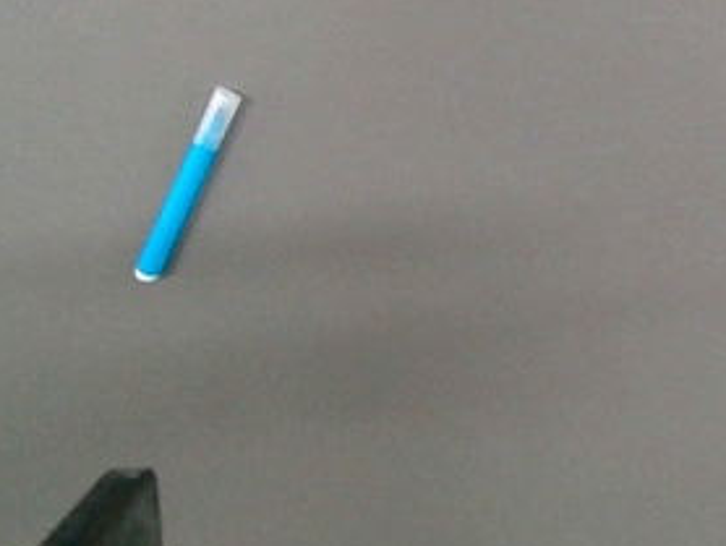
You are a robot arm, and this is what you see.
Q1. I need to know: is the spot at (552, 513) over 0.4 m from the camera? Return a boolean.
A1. true

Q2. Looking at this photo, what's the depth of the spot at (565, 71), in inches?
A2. 21.7 in

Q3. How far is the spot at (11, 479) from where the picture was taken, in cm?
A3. 73.9 cm

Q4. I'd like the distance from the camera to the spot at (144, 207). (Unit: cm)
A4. 64.1 cm

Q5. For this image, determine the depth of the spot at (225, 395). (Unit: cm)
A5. 67.8 cm

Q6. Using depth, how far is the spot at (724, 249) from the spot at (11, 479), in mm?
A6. 497 mm

